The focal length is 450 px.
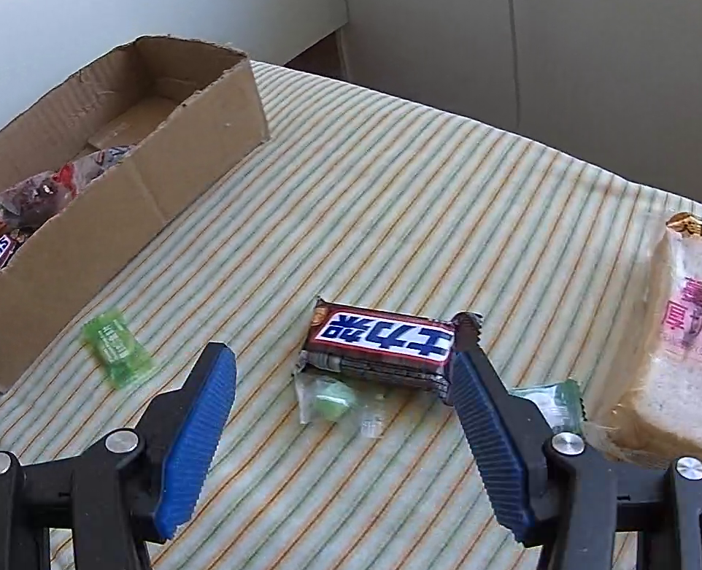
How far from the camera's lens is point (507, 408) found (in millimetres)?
91

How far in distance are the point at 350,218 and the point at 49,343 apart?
19.1 cm

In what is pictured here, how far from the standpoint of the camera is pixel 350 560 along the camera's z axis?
5.91 inches

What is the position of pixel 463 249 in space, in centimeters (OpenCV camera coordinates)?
(5.7, -1.8, 22.5)

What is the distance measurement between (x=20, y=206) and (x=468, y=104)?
61.5cm

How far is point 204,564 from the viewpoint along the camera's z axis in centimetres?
15.1

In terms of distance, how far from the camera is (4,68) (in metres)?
0.30

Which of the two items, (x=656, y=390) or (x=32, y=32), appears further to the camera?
(x=32, y=32)

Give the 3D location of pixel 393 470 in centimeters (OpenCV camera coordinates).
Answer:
(1.7, 7.5, 17.0)

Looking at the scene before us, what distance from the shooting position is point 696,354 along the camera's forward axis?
13.8cm

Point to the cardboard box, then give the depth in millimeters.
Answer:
[162,174], 233 millimeters

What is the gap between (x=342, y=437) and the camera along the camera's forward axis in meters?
0.18

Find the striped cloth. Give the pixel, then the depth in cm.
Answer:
(409, 218), 24.0 cm

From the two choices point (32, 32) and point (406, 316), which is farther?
point (32, 32)

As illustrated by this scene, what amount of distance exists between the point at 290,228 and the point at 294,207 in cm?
1.6

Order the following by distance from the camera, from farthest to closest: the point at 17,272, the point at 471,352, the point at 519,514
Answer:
the point at 17,272 → the point at 471,352 → the point at 519,514

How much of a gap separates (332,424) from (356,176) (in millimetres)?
147

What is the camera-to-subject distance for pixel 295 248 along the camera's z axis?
23.9cm

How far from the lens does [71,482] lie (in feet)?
0.22
